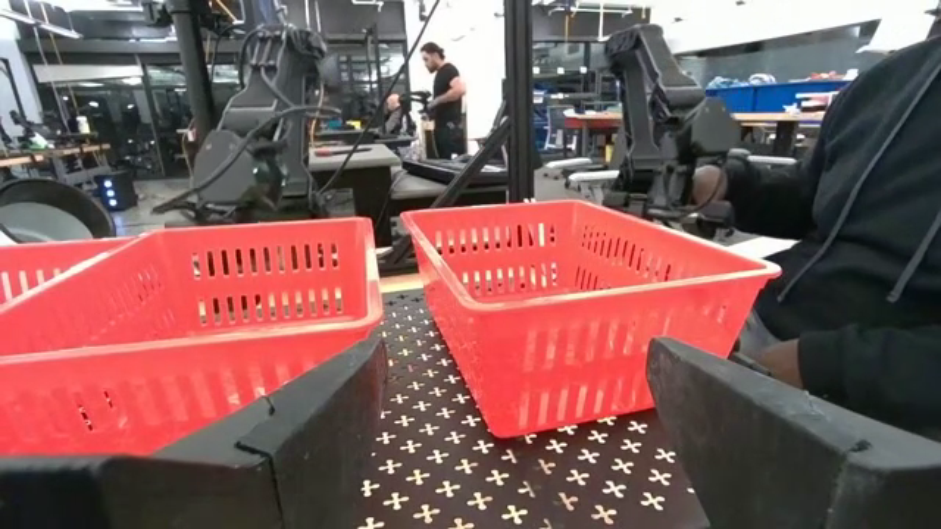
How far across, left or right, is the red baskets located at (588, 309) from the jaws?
Right: 26 mm
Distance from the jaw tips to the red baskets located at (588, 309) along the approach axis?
About 40 mm
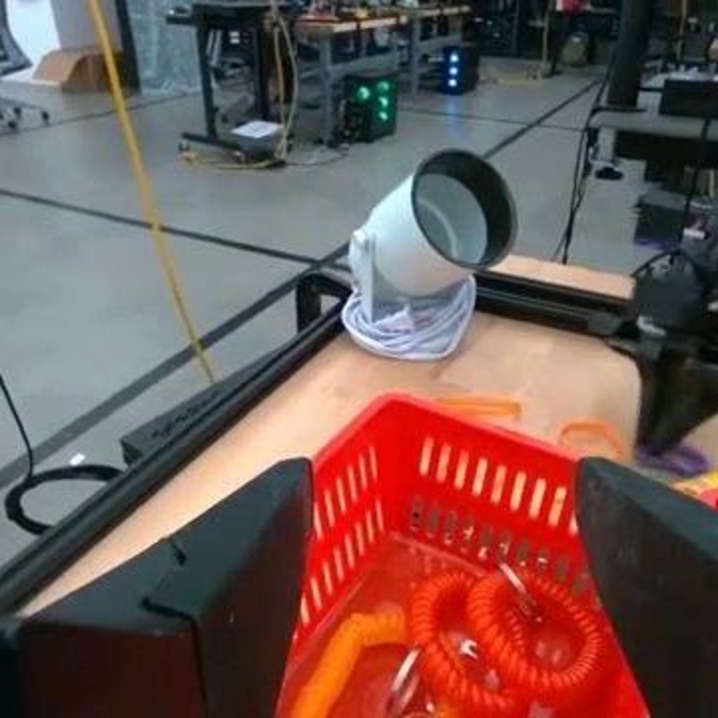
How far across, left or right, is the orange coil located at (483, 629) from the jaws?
Right: 19 mm
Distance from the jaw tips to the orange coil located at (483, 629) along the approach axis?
About 56 mm
